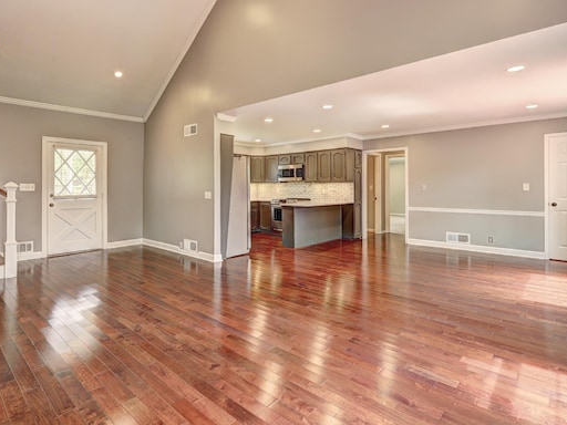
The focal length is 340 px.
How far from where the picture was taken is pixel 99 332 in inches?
112

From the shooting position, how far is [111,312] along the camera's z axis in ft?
10.9

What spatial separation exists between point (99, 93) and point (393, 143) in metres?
6.35

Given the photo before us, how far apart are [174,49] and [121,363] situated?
5.35 meters

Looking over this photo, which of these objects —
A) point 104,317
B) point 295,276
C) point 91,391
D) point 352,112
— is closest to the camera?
point 91,391

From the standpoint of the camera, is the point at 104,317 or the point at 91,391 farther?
the point at 104,317

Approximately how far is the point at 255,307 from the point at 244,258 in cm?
257

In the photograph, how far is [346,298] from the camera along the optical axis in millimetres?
3942

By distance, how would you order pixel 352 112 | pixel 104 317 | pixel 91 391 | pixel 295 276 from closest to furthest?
1. pixel 91 391
2. pixel 104 317
3. pixel 295 276
4. pixel 352 112

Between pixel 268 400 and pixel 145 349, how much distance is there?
3.73ft

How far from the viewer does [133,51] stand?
5488 millimetres

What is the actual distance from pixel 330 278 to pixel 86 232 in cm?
492

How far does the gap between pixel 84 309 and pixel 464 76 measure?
16.1 ft

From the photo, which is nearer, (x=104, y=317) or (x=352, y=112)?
(x=104, y=317)

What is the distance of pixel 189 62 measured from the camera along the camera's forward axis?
6.00m

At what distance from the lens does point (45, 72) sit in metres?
5.28

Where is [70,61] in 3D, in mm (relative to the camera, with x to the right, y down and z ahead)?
(-3430, -2429, 5245)

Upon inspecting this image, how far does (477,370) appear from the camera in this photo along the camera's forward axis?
246 cm

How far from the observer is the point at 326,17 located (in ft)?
13.7

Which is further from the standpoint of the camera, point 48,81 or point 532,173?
point 532,173

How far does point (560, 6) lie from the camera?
9.67 ft

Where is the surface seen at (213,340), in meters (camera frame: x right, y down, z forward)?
(-0.58, 1.05, 2.77)

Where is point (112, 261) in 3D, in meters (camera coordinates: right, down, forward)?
(-2.94, 0.85, 5.65)
